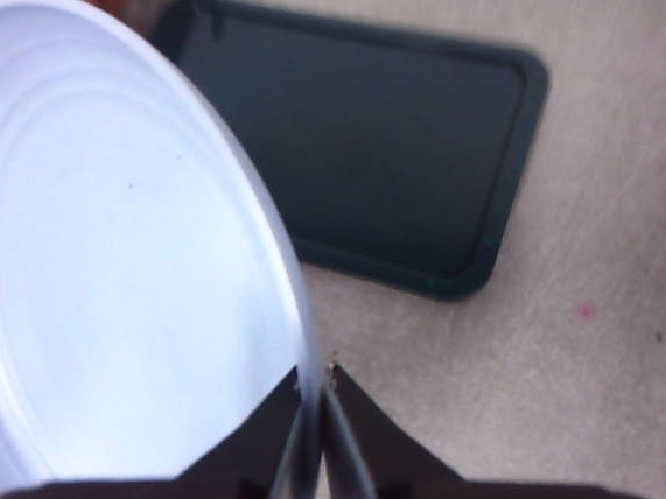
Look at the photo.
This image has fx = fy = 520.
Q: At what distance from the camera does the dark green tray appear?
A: 33.1 cm
